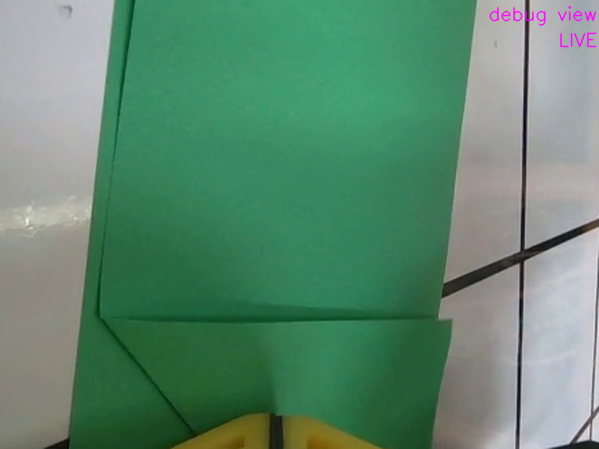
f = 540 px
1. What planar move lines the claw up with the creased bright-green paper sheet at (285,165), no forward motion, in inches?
0.1 in to the right and 1.7 in up.
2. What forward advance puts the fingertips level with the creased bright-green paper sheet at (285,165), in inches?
1.0 in.
